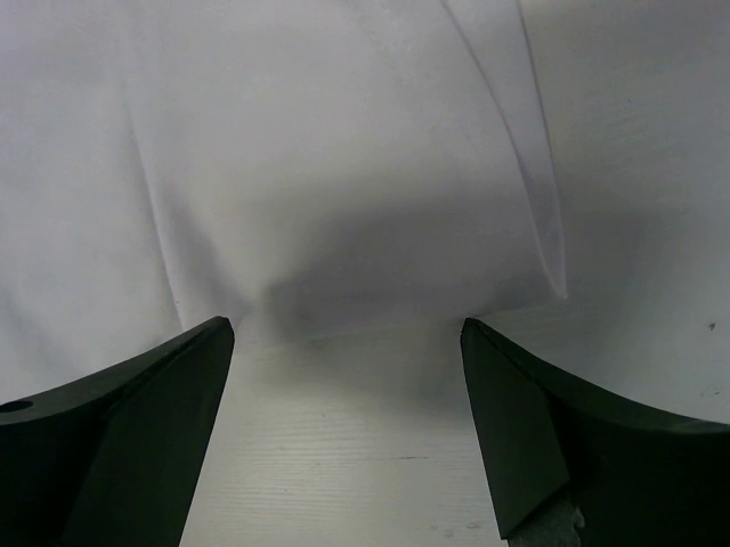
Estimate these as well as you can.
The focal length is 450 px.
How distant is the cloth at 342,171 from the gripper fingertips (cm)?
5.2 centimeters.

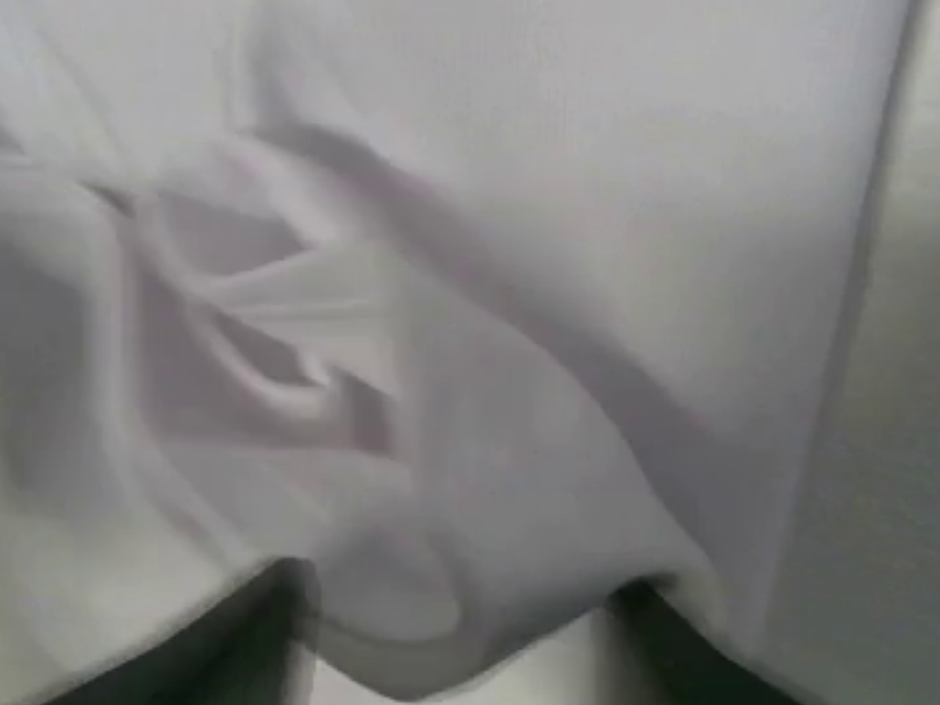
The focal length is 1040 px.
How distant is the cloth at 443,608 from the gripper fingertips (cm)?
1.6 centimeters.

